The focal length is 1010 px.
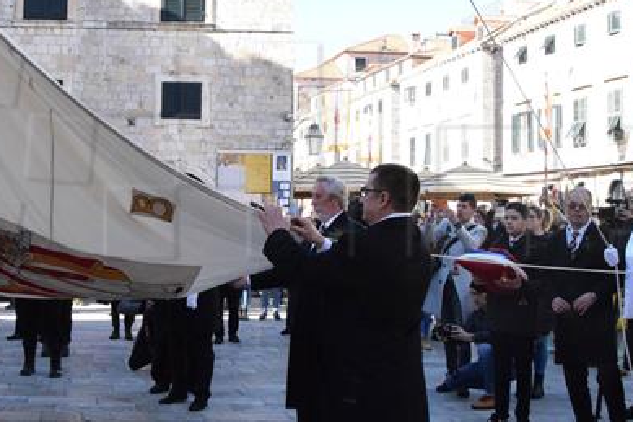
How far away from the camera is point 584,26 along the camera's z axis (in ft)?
116

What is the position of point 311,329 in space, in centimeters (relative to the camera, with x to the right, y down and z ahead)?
(-3, 62, 537)

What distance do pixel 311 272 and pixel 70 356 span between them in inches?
330

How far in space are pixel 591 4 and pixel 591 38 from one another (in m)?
1.24

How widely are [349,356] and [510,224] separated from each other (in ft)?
15.9

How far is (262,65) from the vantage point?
2806 cm

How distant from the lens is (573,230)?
7.87m

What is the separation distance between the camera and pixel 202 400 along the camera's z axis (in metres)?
8.77

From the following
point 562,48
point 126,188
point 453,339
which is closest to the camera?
point 126,188

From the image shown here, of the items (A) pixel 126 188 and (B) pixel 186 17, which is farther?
(B) pixel 186 17

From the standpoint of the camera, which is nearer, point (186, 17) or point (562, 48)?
point (186, 17)

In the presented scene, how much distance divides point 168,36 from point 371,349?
2479 cm

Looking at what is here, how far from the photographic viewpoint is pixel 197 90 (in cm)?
2797

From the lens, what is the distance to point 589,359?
747 centimetres

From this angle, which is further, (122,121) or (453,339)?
(122,121)

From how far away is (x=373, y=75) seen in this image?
56284mm

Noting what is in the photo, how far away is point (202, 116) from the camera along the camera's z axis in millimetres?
27888

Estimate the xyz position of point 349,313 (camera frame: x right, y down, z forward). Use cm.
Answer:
(13, 43, 431)

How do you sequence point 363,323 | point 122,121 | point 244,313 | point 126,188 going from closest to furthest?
point 363,323 → point 126,188 → point 244,313 → point 122,121

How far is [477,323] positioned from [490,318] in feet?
4.88

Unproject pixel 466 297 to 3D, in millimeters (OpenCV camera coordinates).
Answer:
(1575, 906, 10912)

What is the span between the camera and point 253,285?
599 cm

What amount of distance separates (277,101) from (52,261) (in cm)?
2232
